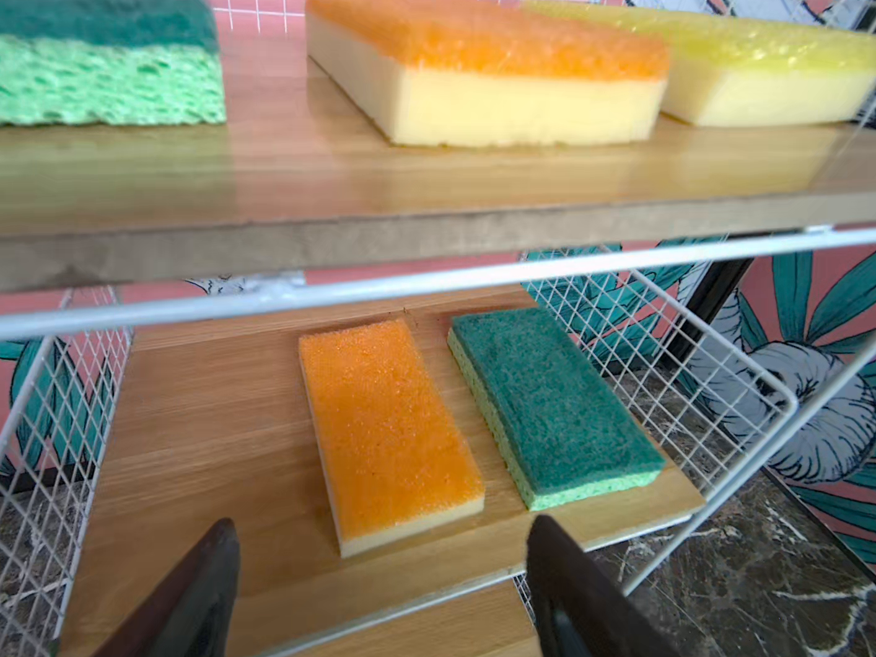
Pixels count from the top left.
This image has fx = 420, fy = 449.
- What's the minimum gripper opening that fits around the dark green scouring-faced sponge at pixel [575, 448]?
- Roughly 71 millimetres.
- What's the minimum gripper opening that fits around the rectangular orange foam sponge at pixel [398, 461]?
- Roughly 69 millimetres.
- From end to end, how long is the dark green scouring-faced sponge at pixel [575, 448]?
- Best guess, 113 millimetres.
